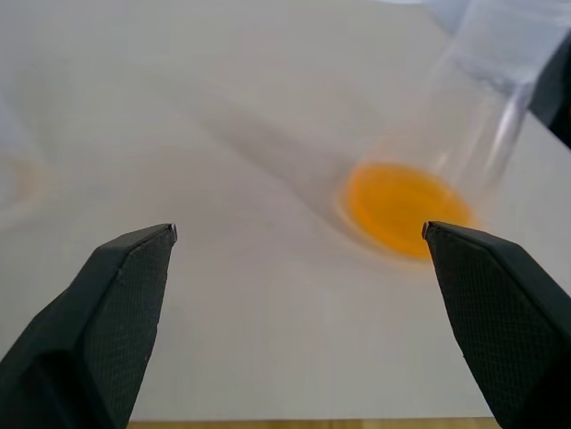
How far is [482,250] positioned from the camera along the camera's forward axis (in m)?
0.074

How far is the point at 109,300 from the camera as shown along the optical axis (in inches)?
2.47

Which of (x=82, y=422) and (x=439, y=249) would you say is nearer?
(x=82, y=422)

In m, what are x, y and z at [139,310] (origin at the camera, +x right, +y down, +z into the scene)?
(-0.030, 0.020, 0.075)

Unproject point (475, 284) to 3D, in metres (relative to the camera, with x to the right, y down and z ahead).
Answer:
(0.040, 0.015, 0.076)

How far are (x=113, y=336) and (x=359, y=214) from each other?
0.223m

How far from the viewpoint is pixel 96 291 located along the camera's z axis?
0.204 ft

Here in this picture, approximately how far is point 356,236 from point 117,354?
20.3 cm

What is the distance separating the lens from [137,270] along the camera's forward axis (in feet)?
0.245

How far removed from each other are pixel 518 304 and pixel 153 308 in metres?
0.074

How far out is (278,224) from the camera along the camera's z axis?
25.1 cm

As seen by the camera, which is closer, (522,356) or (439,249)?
(522,356)

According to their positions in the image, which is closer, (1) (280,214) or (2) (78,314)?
(2) (78,314)

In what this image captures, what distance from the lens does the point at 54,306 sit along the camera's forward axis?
60 mm

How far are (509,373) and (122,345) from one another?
72mm

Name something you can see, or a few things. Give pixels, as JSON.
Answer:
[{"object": "orange liquid", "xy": [399, 205]}]

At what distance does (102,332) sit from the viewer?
0.197 feet

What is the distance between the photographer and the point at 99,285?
6.4 centimetres
